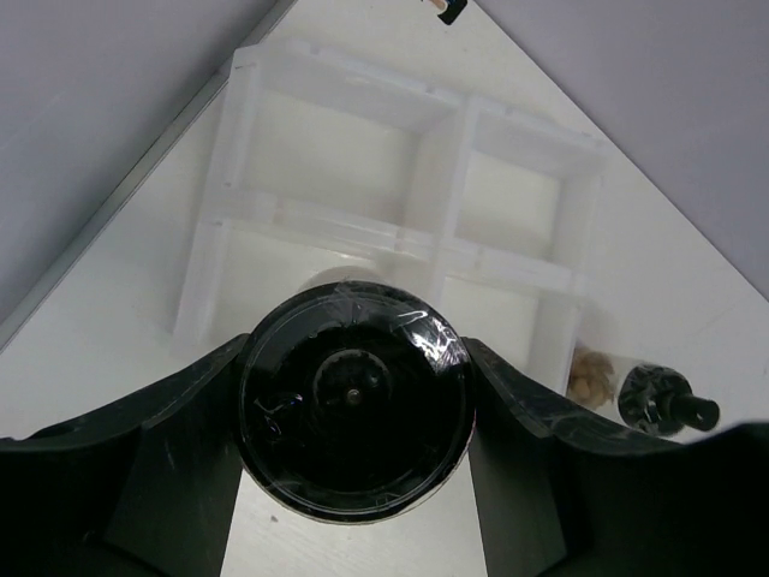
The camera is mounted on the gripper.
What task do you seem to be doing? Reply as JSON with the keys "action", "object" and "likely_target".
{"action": "holding and probably placing or picking up", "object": "round item with a shiny black top", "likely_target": "white divided tray"}
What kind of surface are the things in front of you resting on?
A plain white surface
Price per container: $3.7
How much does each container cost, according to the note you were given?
$3.7 per container
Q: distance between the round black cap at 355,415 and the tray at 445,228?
25.5 centimetres
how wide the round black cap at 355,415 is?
5.9 centimetres
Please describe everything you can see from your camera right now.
Two black gripper fingers are holding a round object with a shiny black top, seen from above. Beneath it is a white tray divided into four compartments, and to the right lies a clear container with a black top and something tan inside. Pale grey panels border the white surface, and part of another small dark object shows at the top edge.
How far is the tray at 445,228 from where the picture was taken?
35.3 centimetres
